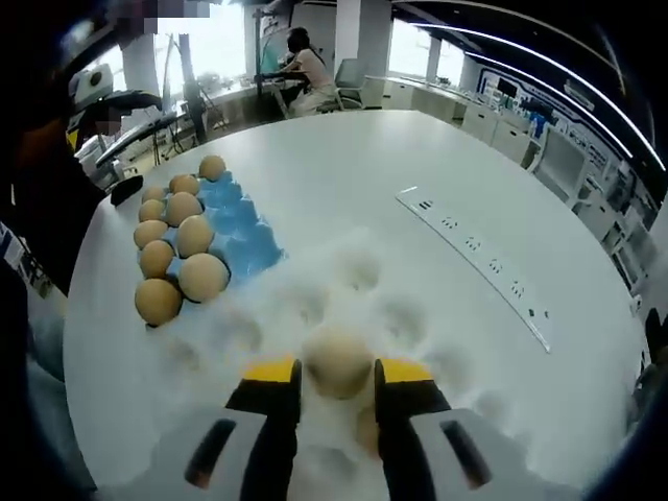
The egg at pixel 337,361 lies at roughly 10.1 cm from the camera.
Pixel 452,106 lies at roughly 251.6 cm from the camera.
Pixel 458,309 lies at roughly 17.8 cm from the camera.
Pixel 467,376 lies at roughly 11.5 cm from the camera.
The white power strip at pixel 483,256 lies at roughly 22.2 cm from the camera.
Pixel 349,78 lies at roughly 162.0 cm from the camera.
